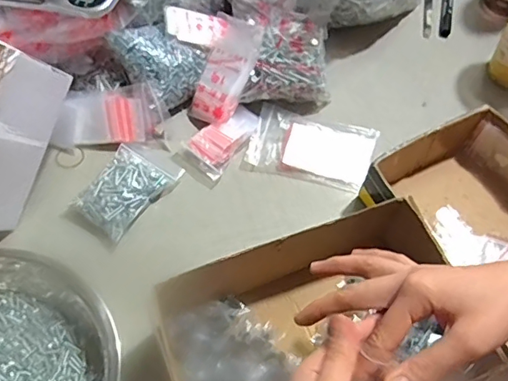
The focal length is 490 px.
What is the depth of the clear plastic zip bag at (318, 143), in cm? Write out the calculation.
Edge pixels: (251, 136), (370, 166)
Physical size: about 15.5 cm
Apparent size = sqrt((370 - 251)^2 + (166 - 136)^2) = 123 px
Depth = focal length * physical size / apparent size = 490 * 15.5 / 123 = 61.7 cm
